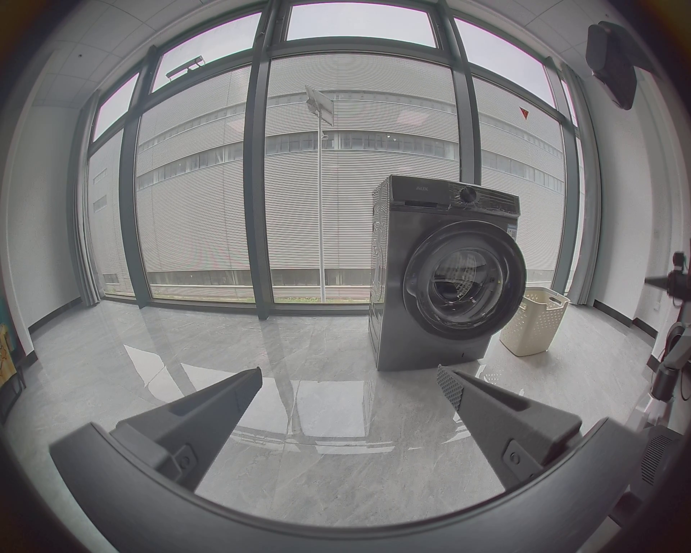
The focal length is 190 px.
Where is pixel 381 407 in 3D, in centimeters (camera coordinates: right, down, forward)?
(14.5, 51.1, 63.4)

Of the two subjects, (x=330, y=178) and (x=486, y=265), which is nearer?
(x=486, y=265)

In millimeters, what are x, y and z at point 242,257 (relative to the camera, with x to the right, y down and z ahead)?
(-755, -143, 1281)

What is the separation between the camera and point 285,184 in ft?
3.762

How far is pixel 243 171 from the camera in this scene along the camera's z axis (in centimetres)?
97.3

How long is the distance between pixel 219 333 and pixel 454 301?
1370mm

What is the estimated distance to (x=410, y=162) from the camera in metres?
1.101

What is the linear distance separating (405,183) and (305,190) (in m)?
0.805

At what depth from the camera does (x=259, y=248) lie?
45.75 inches

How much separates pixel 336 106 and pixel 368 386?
5.383ft

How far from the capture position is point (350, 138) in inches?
41.48

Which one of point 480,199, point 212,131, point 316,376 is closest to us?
point 480,199

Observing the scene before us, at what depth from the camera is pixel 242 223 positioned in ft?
3.957

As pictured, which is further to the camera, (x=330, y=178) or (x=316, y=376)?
(x=330, y=178)

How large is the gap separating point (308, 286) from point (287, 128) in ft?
3.700

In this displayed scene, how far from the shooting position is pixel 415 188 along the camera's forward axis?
55.9 centimetres

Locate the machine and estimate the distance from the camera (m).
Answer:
(445, 273), 0.693 m

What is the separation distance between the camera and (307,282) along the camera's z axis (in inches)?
53.45
